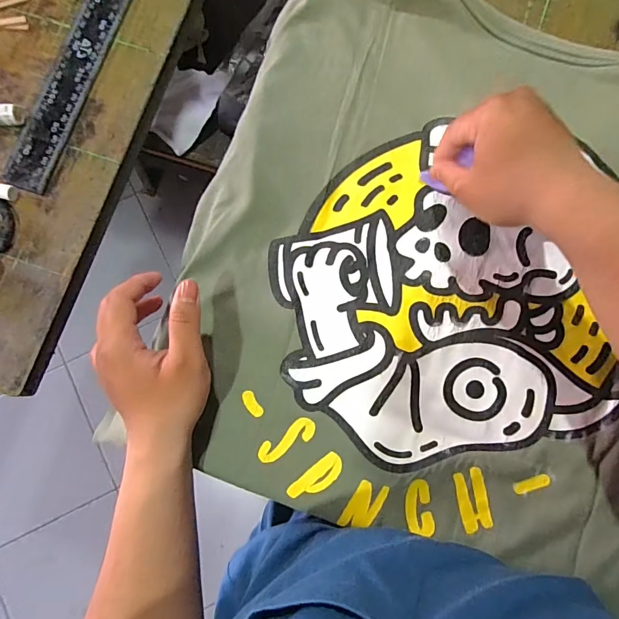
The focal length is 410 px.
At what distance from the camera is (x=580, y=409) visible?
0.300m

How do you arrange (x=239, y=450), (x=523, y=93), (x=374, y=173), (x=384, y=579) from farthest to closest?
(x=374, y=173), (x=239, y=450), (x=523, y=93), (x=384, y=579)

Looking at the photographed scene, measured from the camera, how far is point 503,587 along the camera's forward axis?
0.746ft

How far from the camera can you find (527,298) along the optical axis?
312mm

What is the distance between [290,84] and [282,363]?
0.750ft

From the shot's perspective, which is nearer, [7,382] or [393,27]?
[7,382]

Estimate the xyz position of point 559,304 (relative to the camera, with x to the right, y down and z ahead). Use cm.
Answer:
(19.0, -0.3, 31.3)

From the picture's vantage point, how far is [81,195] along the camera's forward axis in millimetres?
338

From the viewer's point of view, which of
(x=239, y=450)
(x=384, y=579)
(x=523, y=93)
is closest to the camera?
(x=384, y=579)

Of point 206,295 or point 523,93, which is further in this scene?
point 206,295

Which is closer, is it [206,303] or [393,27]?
[206,303]

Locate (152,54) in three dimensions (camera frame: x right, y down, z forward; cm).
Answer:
(-13.7, -22.1, 36.4)

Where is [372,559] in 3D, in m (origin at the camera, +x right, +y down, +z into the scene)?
(0.036, 0.144, 0.233)

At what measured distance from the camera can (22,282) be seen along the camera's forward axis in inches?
12.82

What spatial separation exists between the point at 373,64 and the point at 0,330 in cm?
37.0

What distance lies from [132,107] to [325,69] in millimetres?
166

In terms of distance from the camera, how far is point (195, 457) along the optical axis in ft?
0.972

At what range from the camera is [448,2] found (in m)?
0.342

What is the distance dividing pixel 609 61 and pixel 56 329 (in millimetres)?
498

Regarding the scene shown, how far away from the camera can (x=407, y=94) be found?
34.4 centimetres

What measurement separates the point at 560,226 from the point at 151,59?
351 mm

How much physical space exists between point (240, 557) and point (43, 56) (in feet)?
1.526

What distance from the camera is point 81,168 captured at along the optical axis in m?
0.344
